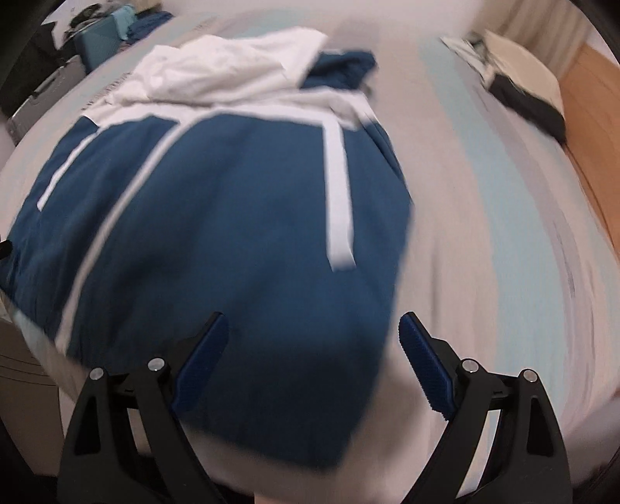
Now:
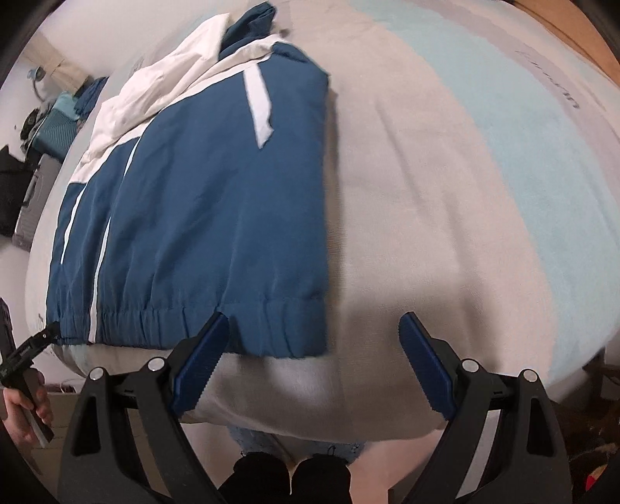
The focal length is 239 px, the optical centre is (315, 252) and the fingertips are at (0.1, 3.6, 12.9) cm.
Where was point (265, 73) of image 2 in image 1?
[349, 150]
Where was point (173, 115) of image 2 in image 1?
[232, 132]
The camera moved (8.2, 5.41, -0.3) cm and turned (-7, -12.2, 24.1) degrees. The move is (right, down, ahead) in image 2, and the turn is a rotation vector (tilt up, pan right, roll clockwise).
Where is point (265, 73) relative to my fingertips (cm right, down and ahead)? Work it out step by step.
Match in image 1: (349, 150)
Lens distortion: too large to triangulate
Depth ≈ 18.0 cm
Right of the camera ≈ -4.9 cm
Down from the camera ≈ -17.5 cm
From the fingertips = (right, down, depth) - fingertips = (-4.9, -17.5, 18.0) - (0.1, 3.6, 12.9) = (-5.0, -21.1, 5.1) cm
Would the fingertips close on that exact spot? no
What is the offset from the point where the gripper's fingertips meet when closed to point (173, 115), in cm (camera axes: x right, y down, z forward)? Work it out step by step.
Match in image 1: (232, 132)
Lens distortion: too large to triangulate
Depth ≈ 20.2 cm
Right of the camera ≈ -16.2 cm
Down from the camera ≈ -15.6 cm
From the fingertips = (right, down, depth) - fingertips = (-16.2, -15.6, 20.2) - (0.1, 3.6, 12.9) = (-16.3, -19.2, 7.3) cm
Would the fingertips close on that exact spot? no
